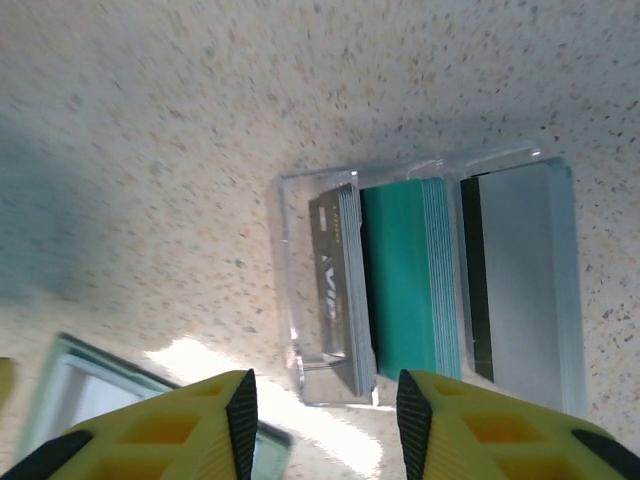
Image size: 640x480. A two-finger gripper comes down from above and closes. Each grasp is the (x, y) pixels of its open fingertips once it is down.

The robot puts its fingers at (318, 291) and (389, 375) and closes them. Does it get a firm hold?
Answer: No

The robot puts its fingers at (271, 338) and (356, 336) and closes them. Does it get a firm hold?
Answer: No

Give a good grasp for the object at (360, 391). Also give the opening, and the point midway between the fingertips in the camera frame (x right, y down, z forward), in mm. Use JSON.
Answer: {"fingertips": [[304, 288], [391, 281]], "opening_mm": 42, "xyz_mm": [12, 20, 188]}

